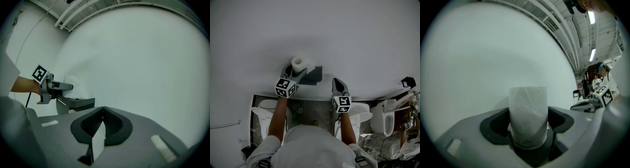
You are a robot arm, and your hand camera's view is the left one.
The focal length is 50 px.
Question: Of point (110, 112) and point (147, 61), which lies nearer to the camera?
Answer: It looks like point (110, 112) is nearer.

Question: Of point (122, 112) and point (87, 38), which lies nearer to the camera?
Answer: It looks like point (122, 112) is nearer.

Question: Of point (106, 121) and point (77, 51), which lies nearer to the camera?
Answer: It looks like point (106, 121) is nearer.

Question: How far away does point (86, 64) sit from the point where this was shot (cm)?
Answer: Its depth is about 27.6 centimeters.

